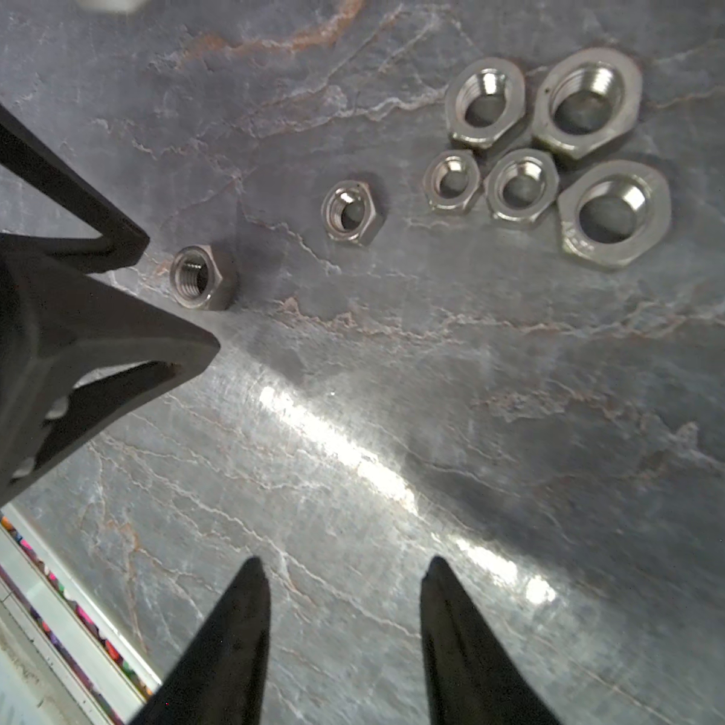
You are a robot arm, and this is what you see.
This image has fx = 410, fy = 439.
If the image were mistakenly rotated a full 360 degrees, which side of centre would the hex nut at (x=202, y=277) land on, right or left?
=> Left.
To centre the hex nut at (x=202, y=277) in the photo, should the hex nut at (x=202, y=277) be slid left or right, as seen from the camera?
=> Right.
